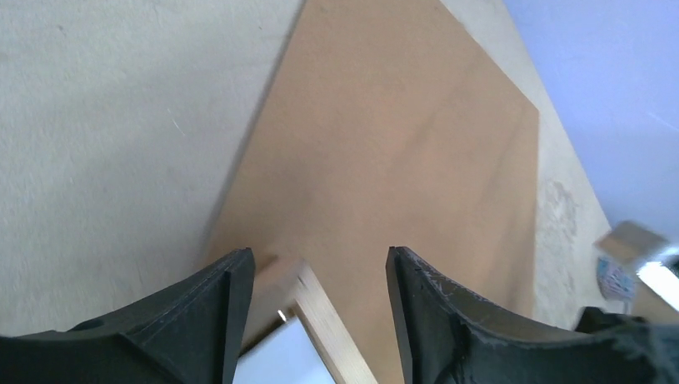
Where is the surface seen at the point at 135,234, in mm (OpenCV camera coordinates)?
(-85, 18, 147)

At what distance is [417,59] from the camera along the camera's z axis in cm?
29.1

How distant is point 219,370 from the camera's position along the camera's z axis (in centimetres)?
10.5

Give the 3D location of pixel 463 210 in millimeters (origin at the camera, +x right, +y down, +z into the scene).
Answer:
(102, 15, 294)

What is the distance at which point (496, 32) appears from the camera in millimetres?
395

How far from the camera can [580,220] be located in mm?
452

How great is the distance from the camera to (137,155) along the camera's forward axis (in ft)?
0.502

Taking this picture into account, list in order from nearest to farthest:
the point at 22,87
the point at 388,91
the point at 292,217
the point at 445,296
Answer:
the point at 445,296, the point at 22,87, the point at 292,217, the point at 388,91

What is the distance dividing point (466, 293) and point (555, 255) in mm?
363

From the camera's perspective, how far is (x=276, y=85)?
202 millimetres

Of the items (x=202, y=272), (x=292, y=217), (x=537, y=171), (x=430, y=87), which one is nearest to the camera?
(x=202, y=272)

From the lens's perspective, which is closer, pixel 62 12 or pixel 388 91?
pixel 62 12

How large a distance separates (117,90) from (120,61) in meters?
0.014

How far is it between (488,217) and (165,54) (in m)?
0.276

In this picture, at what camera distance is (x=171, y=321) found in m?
0.076

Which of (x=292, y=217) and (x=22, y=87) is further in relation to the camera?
(x=292, y=217)

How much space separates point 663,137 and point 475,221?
0.343 m

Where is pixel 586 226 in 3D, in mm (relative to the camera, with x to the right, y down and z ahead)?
(322, 46, 462)

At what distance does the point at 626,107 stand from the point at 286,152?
0.478 m

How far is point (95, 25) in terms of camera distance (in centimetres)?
15.1

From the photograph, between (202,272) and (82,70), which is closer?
(202,272)

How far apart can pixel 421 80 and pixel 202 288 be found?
0.810 ft

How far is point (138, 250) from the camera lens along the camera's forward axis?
14.7 centimetres
